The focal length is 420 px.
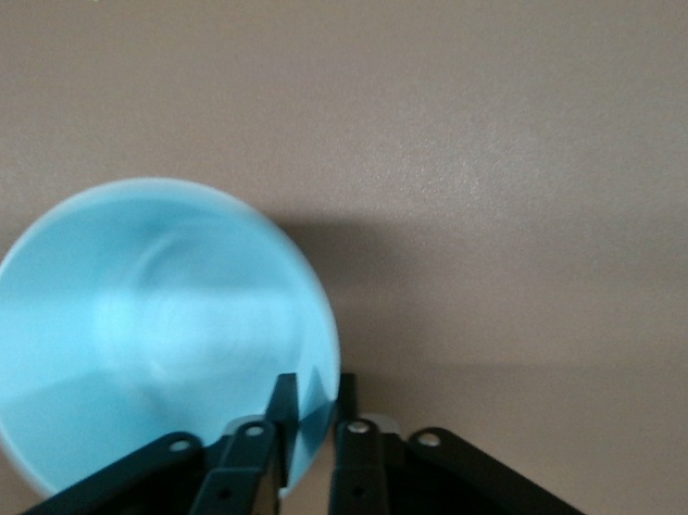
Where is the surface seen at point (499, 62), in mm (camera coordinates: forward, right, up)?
(155, 58, 72)

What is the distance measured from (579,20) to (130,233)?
18.1 centimetres

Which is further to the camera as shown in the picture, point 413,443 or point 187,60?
point 187,60

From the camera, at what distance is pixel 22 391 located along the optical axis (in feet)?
0.480

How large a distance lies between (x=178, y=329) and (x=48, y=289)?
46 millimetres

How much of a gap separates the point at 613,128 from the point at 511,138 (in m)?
0.038

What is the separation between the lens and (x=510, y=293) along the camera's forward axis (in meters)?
0.160

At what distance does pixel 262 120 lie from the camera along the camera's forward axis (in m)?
0.159

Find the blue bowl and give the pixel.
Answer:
(160, 322)

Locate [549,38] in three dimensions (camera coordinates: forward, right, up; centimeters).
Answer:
(15.4, 7.6, 8.1)

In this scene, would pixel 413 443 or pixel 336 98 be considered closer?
pixel 413 443

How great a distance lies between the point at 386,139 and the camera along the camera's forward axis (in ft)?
0.518

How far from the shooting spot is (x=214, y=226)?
0.519 feet

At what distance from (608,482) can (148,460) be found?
0.169 metres

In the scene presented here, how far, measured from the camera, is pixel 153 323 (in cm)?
16.3

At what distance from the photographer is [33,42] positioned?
6.29 inches

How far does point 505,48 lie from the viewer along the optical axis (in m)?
0.154
